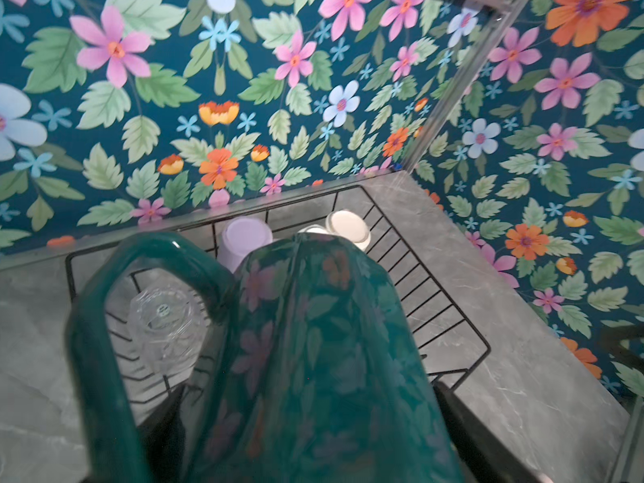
camera range to the surface at (193, 434)	6 cm
sensor-to-surface at (521, 279) distance	67 cm
camera-to-surface at (157, 442) distance	7 cm
closer one (the surface at (129, 60), the surface at (428, 64))	the surface at (129, 60)
direct distance the surface at (428, 64)–the surface at (129, 60)	57 cm
est. distance the surface at (171, 136) to the surface at (521, 279)	80 cm
direct distance the surface at (193, 434)–the surface at (45, 198)	46 cm
